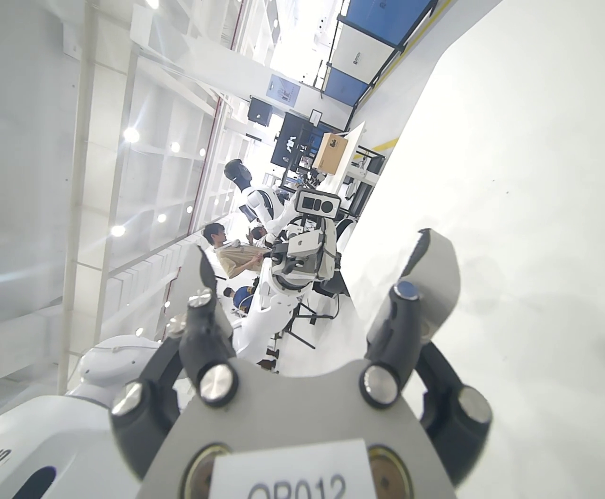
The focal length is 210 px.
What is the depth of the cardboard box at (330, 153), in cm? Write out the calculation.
Real size ≈ 33.0 cm
Endpoints: (323, 172), (337, 135)
Apparent size = √((337 − 323)² + (172 − 135)²) = 40 px
Distance = focal length × real size / apparent size = 210 × 33.0 / 40 = 173.2 cm
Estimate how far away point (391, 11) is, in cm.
263.8
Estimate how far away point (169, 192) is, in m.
4.46
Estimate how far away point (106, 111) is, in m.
2.75
